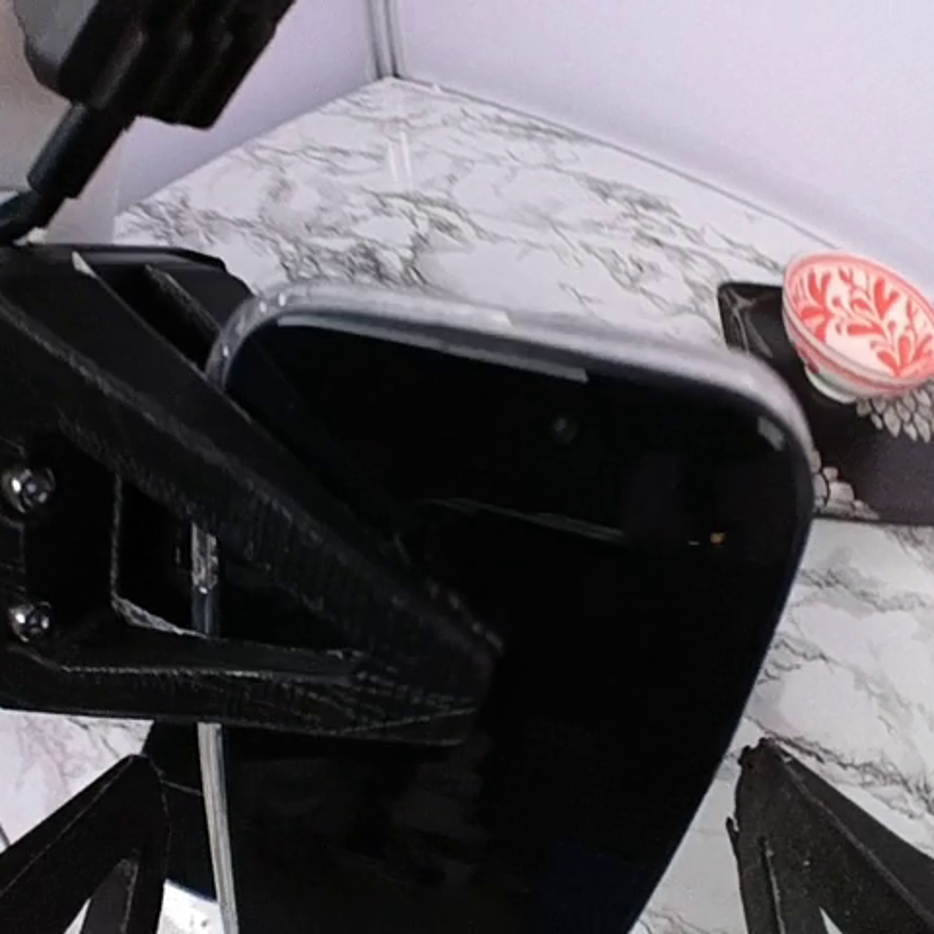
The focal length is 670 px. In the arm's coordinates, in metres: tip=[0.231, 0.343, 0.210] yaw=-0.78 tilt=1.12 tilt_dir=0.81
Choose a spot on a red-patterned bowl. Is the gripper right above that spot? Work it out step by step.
Red-patterned bowl: pixel (864, 331)
Going straight down, the gripper lands at: (452, 801)
Error right in the picture ≈ 0.275 m
Error up in the picture ≈ 0.285 m
Picture right, in the arm's axes = (cos(yaw), sin(yaw)) = (cos(-0.78), sin(-0.78)) = (0.711, -0.703)
Picture up, in the arm's axes = (-sin(yaw), cos(yaw)) = (0.703, 0.711)
Move = error right × picture right + error up × picture up = 0.275 × (0.711, -0.703) + 0.285 × (0.703, 0.711) = (0.396, 0.009) m
Goal = tip + move = (0.231, 0.343) + (0.396, 0.009) = (0.627, 0.352) m
Distance to move = √(0.396² + 0.009²) = 0.396 m
Lined up (within 0.02 m)? 0.396 ≥ 0.02, so no
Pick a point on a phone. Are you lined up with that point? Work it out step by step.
Phone: pixel (602, 485)
Going straight down, the gripper lands at: (452, 801)
Error right in the picture ≈ 0.020 m
Error up in the picture ≈ 0.025 m
Picture right, in the arm's axes = (cos(yaw), sin(yaw)) = (cos(-0.78), sin(-0.78)) = (0.711, -0.703)
Picture up, in the arm's axes = (-sin(yaw), cos(yaw)) = (0.703, 0.711)
Move = error right × picture right + error up × picture up = 0.020 × (0.711, -0.703) + 0.025 × (0.703, 0.711) = (0.032, 0.004) m
Goal = tip + move = (0.231, 0.343) + (0.032, 0.004) = (0.263, 0.347) m
Distance to move = √(0.032² + 0.004²) = 0.032 m
Lined up (within 0.02 m)? 0.032 ≥ 0.02, so no
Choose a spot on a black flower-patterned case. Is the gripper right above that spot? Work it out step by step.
Black flower-patterned case: pixel (917, 458)
Going straight down, the gripper lands at: (452, 801)
Error right in the picture ≈ 0.285 m
Error up in the picture ≈ 0.194 m
Picture right, in the arm's axes = (cos(yaw), sin(yaw)) = (cos(-0.78), sin(-0.78)) = (0.711, -0.703)
Picture up, in the arm's axes = (-sin(yaw), cos(yaw)) = (0.703, 0.711)
Move = error right × picture right + error up × picture up = 0.285 × (0.711, -0.703) + 0.194 × (0.703, 0.711) = (0.339, -0.062) m
Goal = tip + move = (0.231, 0.343) + (0.339, -0.062) = (0.570, 0.281) m
Distance to move = √(0.339² + (-0.062)²) = 0.345 m
Lined up (within 0.02 m)? 0.345 ≥ 0.02, so no
